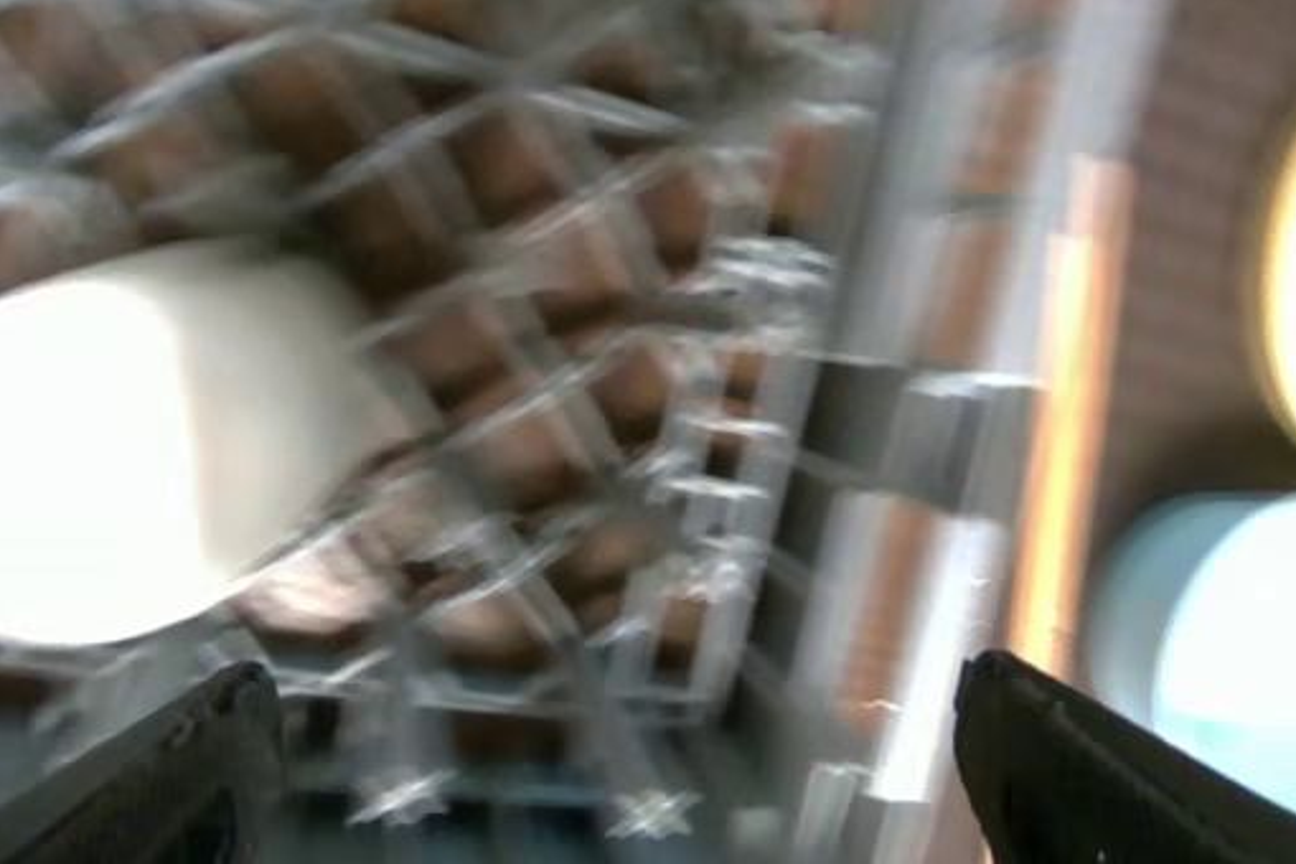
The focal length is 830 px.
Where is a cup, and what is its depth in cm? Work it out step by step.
Location: (95, 458)
Endpoints: (46, 279), (194, 614)
Size in the image = √((194 − 46)² + (614 − 279)²) = 366 px
True size ≈ 5.7 cm
Depth = focal length × true size ÷ size in the image = 830 × 5.7 ÷ 366 = 12.9 cm
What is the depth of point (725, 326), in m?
0.247
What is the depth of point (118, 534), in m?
0.128
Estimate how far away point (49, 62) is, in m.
0.199
